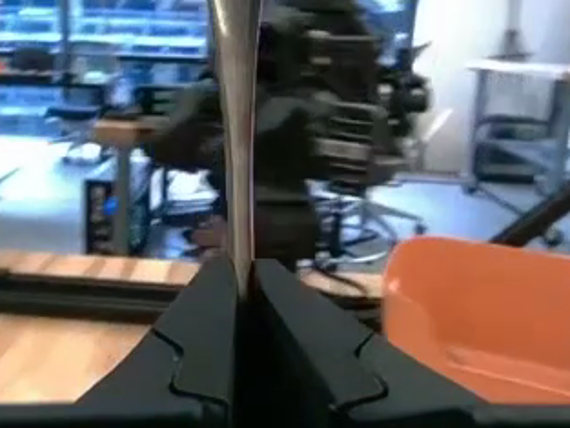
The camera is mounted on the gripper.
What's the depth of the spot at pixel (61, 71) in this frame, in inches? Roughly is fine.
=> 151
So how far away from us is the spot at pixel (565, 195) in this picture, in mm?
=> 641
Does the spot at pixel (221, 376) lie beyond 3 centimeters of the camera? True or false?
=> true
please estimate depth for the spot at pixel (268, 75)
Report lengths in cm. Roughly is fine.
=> 41
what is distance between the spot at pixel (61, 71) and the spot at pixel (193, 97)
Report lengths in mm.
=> 3849
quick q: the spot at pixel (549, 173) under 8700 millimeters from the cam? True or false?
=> true
